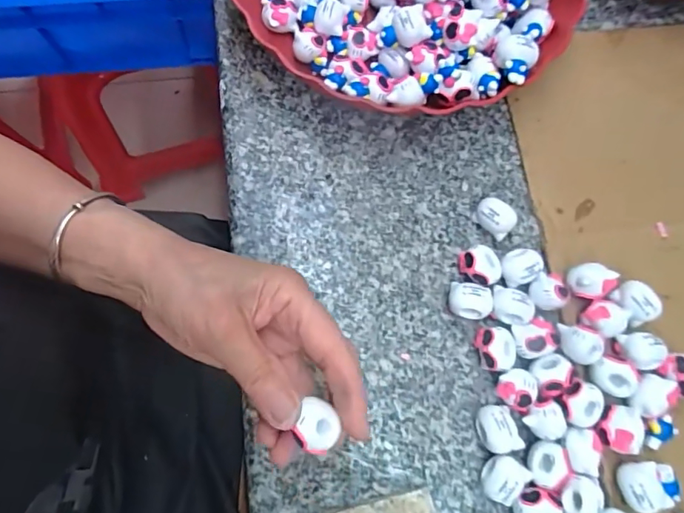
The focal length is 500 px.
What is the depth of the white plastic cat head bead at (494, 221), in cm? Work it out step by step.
Endpoints: (479, 201), (512, 232)
True span ≈ 3.0 cm
Span in pixels = √((512 - 479)² + (232 - 201)²) = 45 px
Distance = focal length × true span / span in pixels = 500 × 3.0 / 45 = 33.3 cm
